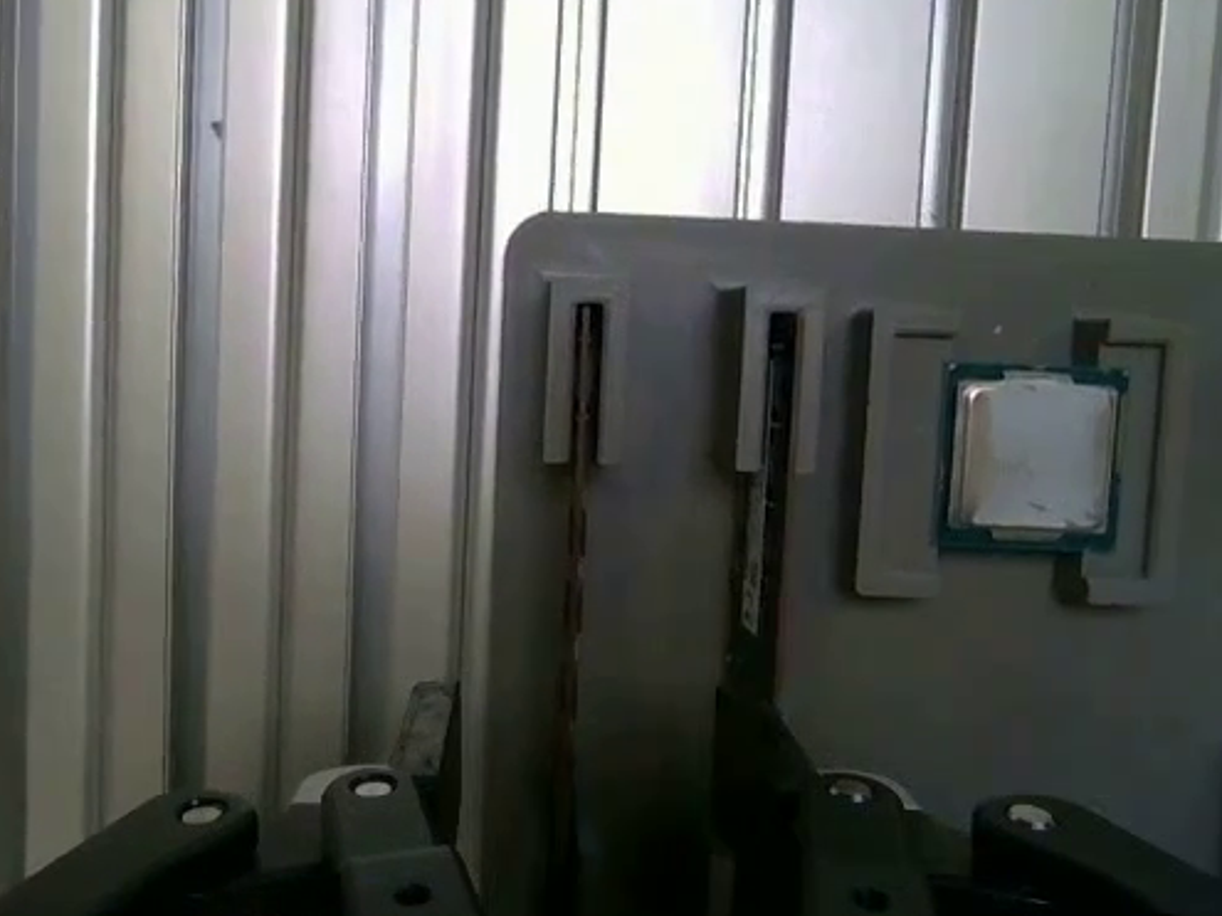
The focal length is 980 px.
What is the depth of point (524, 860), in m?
0.209
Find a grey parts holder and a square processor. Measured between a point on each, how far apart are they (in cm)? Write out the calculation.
Grey parts holder: pixel (1102, 682), depth ≈ 20.6 cm
Square processor: pixel (1030, 430), depth ≈ 19.1 cm
Offset in the image plane ≈ 5.9 cm
Depth offset = 20.6 - 19.1 = 1.5 cm
Total distance = sqrt(offset in the image plane^2 + depth offset^2) = sqrt(5.9^2 + 1.5^2) = 6.1 cm
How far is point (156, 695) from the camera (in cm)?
21.3
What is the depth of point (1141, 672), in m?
0.206
